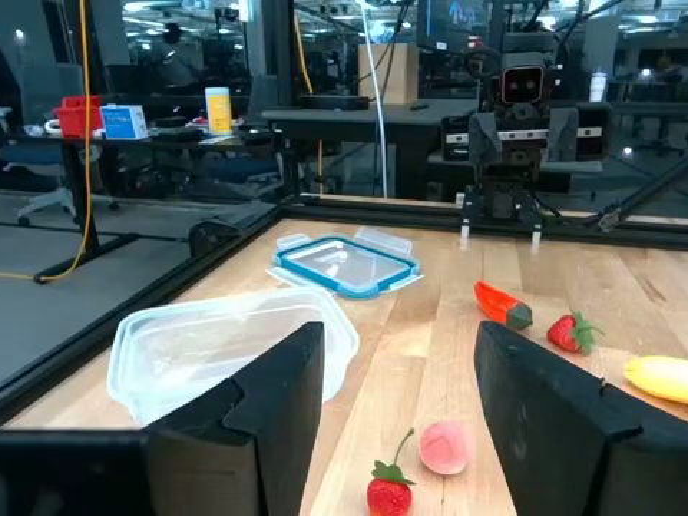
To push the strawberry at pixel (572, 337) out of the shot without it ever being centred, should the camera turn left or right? left
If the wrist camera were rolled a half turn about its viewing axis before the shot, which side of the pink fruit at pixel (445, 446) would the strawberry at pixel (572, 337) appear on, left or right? left
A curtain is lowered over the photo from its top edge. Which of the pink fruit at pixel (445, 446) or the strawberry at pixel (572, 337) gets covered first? the strawberry
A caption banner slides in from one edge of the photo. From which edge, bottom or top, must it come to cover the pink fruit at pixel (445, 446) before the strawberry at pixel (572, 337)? bottom
